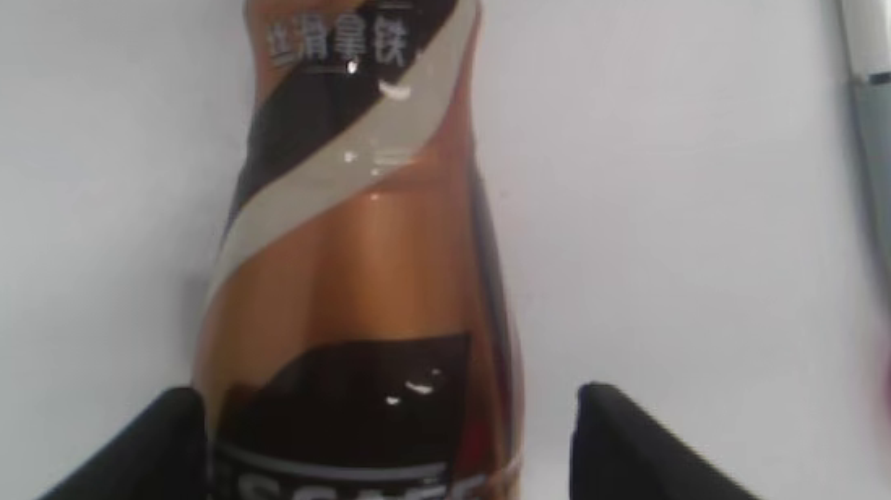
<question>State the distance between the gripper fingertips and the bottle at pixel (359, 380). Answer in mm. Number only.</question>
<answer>13</answer>
